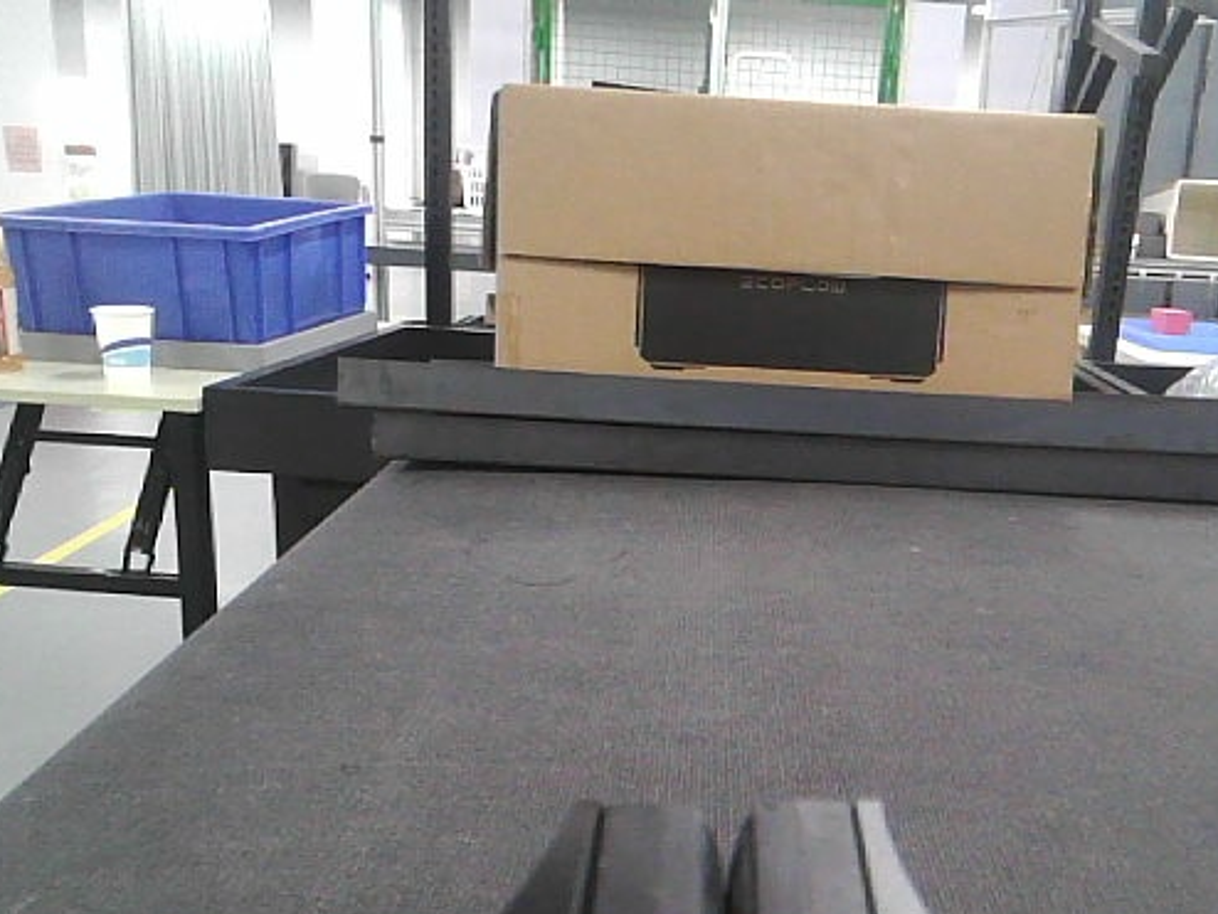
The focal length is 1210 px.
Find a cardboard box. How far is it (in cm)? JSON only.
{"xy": [686, 235], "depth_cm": 91.3}
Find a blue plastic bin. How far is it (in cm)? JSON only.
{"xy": [230, 269], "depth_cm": 143.4}
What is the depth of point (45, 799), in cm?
45.6
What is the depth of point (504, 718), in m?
0.525
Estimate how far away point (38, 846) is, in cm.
42.6
